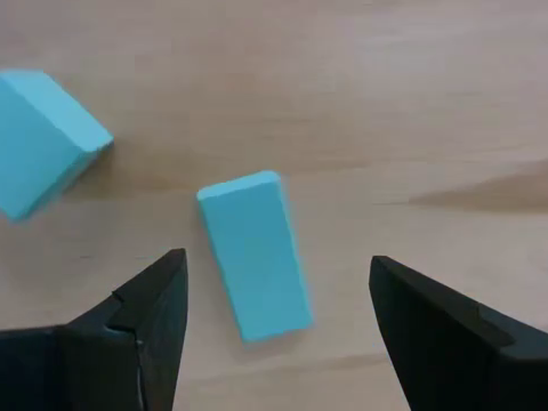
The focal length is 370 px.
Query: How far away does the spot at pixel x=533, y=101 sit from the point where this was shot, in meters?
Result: 0.145
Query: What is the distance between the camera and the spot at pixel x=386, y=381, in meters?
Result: 0.182
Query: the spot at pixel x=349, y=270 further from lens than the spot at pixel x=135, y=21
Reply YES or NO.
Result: YES.
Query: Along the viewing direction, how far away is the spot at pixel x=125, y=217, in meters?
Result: 0.141
